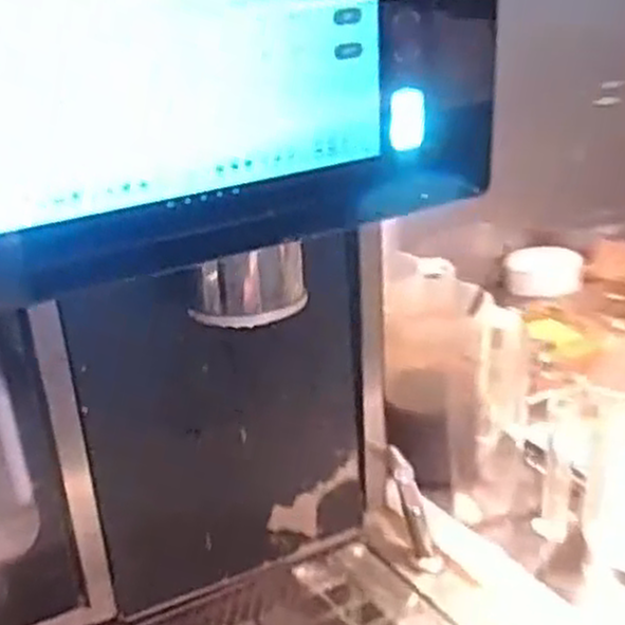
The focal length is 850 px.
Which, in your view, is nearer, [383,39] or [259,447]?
[383,39]

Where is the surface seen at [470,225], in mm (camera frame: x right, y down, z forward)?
(278, -152, 1548)

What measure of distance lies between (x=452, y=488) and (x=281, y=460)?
0.237 metres

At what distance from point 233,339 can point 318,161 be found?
0.261 meters

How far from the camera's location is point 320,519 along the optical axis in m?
0.940

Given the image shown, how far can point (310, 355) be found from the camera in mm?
875

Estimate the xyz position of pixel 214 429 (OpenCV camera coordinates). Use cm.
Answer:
(-10.0, 11.9, 84.7)

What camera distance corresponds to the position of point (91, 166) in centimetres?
53.3

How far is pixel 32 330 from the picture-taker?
70.7 cm

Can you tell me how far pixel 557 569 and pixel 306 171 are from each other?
1.812 feet

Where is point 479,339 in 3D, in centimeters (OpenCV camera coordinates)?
(19.3, 3.3, 100.1)

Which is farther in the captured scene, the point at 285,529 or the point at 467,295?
the point at 467,295

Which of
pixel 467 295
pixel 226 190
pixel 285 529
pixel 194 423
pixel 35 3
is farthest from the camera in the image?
pixel 467 295

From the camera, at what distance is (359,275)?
2.869ft

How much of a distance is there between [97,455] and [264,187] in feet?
1.097

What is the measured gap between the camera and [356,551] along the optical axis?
3.181 ft

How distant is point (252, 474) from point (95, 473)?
0.173m

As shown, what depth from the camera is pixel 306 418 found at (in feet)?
2.943

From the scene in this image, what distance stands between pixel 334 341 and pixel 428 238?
691 millimetres

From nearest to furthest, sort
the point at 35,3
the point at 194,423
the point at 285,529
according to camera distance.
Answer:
the point at 35,3 < the point at 194,423 < the point at 285,529

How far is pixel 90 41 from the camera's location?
0.511 metres

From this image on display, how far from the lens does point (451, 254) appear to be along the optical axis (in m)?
1.540
